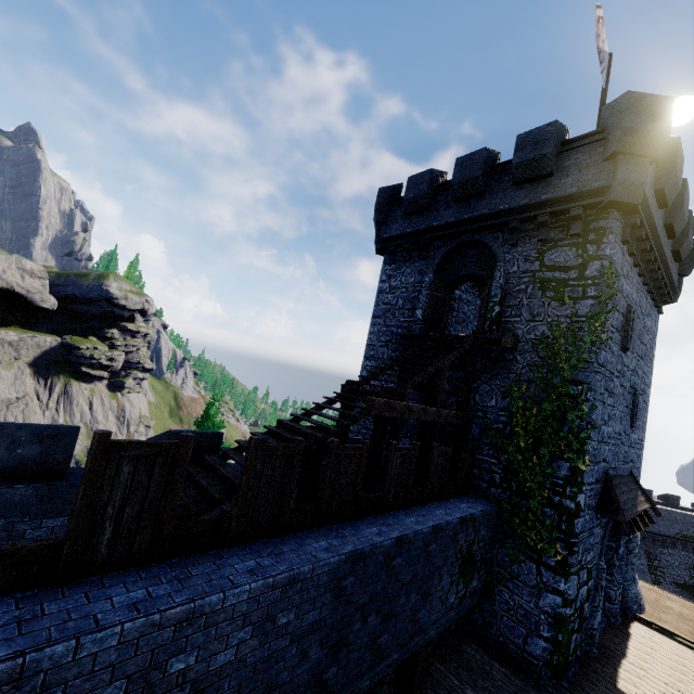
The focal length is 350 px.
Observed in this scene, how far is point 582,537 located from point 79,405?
84341 millimetres

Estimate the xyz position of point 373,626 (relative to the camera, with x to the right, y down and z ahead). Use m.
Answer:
(0.51, 5.40, 6.71)

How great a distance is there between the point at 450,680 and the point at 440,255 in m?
14.1

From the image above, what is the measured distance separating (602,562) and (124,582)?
1422cm

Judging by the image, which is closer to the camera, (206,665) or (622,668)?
(206,665)

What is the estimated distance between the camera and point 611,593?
13.6 m

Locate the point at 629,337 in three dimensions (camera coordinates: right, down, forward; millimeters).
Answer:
(9731, -318, 11953)

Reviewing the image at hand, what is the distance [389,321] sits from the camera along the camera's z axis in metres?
16.7

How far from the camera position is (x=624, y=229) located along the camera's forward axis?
11133 mm

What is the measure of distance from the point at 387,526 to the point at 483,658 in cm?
619

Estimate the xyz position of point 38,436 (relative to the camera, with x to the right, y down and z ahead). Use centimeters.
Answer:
(-551, 160, 620)

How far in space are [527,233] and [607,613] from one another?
15.0 metres

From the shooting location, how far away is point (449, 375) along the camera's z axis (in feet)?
44.9

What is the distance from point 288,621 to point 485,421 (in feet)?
30.3

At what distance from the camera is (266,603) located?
189 inches

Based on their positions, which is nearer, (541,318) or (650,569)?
(541,318)

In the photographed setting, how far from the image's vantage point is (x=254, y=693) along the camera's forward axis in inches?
188

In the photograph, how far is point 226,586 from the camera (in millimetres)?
4457

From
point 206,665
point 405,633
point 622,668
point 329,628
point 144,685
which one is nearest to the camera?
point 144,685

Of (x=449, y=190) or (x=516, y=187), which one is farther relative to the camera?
(x=449, y=190)

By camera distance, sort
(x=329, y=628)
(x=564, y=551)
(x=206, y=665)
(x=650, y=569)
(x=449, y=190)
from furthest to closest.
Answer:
(x=650, y=569), (x=449, y=190), (x=564, y=551), (x=329, y=628), (x=206, y=665)

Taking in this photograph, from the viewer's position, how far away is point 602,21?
38.8ft

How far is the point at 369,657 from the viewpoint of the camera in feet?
21.9
